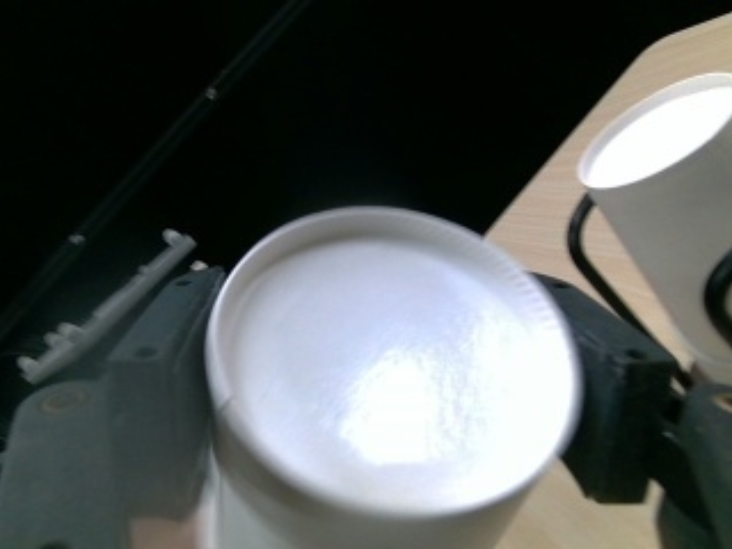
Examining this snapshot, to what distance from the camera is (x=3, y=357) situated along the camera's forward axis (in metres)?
1.036

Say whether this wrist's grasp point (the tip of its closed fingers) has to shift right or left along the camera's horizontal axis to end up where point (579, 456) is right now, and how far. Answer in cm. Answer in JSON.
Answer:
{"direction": "right", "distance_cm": 3.4}

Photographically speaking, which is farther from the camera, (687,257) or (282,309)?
(687,257)

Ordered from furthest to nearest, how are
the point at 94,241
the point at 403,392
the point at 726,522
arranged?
1. the point at 94,241
2. the point at 403,392
3. the point at 726,522

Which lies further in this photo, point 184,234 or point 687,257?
point 184,234

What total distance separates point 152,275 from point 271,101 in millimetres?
467

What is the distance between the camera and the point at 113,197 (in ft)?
3.421

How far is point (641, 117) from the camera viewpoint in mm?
199

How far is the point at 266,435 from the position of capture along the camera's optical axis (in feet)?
0.231

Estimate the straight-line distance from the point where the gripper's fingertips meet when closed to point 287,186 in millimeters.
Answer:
1017

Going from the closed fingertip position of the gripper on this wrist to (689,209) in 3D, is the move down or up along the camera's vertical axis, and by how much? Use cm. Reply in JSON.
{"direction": "up", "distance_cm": 2.7}

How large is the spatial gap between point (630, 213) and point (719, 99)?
0.043 m

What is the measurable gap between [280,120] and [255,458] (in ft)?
3.520

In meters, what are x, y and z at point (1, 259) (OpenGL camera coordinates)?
(-0.794, 0.033, -1.010)

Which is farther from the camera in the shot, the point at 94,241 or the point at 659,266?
the point at 94,241

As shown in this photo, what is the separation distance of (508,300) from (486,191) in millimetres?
995

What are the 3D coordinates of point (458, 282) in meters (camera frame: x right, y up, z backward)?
(0.017, -0.001, -0.093)

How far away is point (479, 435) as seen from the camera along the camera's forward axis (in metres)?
0.073

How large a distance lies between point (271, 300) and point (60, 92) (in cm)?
115.1

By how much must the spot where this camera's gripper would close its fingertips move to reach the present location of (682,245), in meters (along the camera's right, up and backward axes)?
(0.107, 0.016, -0.062)

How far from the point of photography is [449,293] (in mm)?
91

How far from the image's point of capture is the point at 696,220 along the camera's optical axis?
0.168 metres

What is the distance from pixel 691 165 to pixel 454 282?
0.369 feet

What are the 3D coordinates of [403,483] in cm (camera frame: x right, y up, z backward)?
(0.5, -2.8, -6.7)

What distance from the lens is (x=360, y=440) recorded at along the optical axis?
0.072 m

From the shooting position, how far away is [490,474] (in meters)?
0.069

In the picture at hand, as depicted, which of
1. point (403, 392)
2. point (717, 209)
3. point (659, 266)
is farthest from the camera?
point (659, 266)
